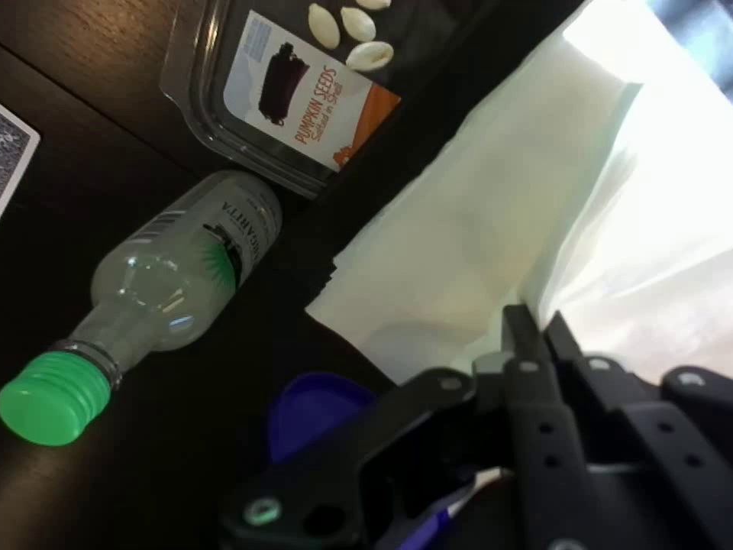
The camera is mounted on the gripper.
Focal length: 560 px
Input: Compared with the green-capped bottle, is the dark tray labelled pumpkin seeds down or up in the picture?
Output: up
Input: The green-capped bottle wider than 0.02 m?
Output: yes
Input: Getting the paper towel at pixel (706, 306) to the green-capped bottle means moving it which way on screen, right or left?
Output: left
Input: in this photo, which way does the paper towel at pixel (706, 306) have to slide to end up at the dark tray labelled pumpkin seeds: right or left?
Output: left
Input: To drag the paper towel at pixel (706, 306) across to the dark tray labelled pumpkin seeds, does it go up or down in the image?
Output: up
